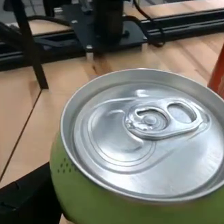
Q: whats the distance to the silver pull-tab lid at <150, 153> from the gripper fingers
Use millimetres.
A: Straight-line range from the fingertips to the silver pull-tab lid at <150, 153>: 43mm.
